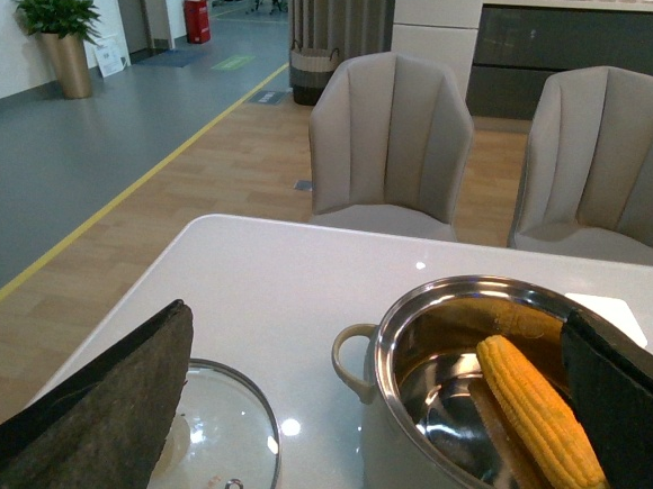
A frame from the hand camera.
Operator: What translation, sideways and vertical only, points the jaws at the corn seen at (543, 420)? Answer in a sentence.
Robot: That's 16.6 cm to the right and 25.6 cm down.
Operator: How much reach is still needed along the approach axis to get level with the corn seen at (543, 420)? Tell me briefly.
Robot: Something like 16.1 cm.
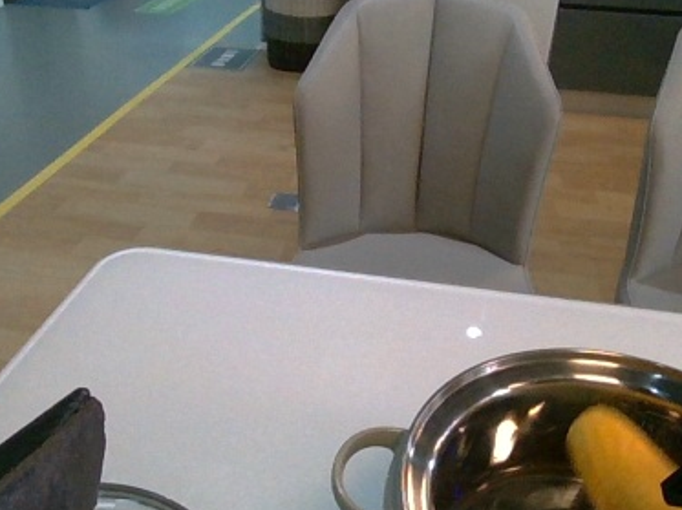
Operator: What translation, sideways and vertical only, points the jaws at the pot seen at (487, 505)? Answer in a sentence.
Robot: That's 8.6 cm to the right and 27.9 cm down.
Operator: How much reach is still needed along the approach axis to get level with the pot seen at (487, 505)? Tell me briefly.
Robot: Something like 23.5 cm.
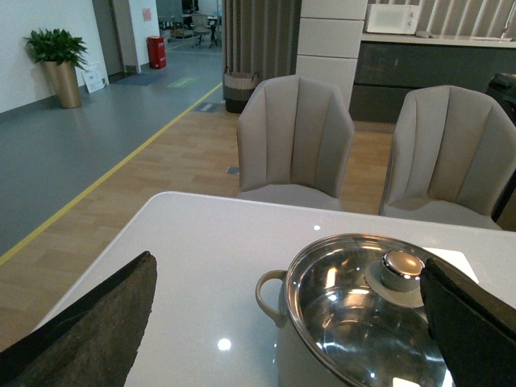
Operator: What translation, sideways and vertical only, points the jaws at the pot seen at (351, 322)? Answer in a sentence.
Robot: That's 12.3 cm to the right and 30.4 cm down.
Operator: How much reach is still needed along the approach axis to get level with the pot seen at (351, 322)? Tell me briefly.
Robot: Something like 22.1 cm.
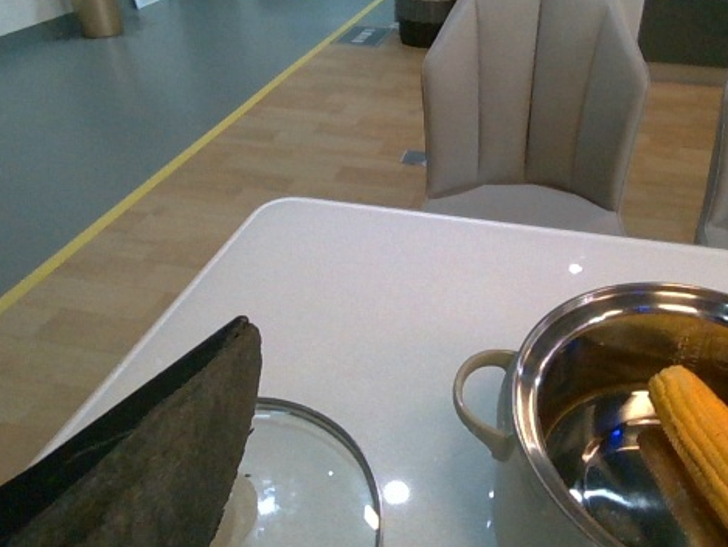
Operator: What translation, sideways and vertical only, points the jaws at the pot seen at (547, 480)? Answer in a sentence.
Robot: That's 3.9 cm to the right and 20.8 cm down.
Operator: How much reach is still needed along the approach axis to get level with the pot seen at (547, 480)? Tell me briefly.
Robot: Something like 12.9 cm.
